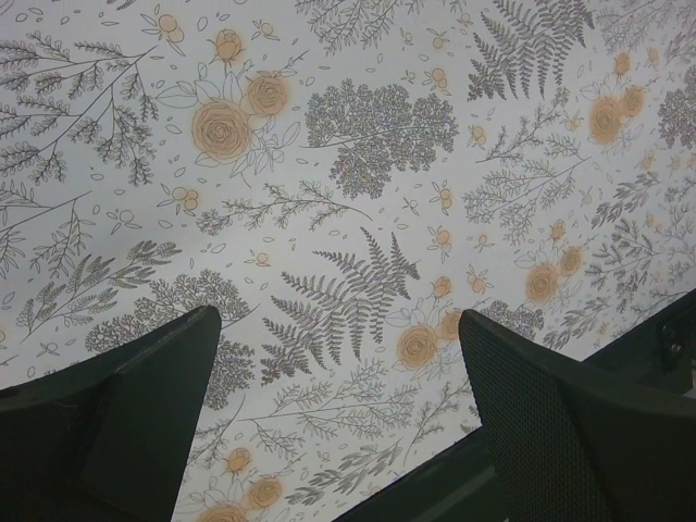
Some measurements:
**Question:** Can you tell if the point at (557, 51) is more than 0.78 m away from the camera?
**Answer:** No.

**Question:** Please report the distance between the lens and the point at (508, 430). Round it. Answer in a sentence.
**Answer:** Measured from the camera, the point at (508, 430) is 0.10 m away.

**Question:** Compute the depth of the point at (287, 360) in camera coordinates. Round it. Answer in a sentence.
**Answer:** The distance between the lens and the point at (287, 360) is 0.33 m.

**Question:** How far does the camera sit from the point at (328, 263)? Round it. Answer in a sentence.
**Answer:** The point at (328, 263) is at a depth of 0.33 m.

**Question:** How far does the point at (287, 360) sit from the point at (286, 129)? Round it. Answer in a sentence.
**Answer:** The distance from the point at (286, 129) to the point at (287, 360) is 0.17 m.

